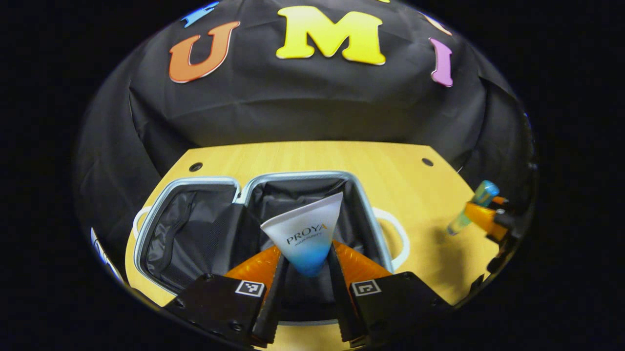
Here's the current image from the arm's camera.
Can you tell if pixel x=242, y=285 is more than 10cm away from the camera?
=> no
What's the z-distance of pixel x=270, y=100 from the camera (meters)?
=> about 0.417m
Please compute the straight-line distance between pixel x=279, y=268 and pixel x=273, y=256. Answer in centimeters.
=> about 2.1cm
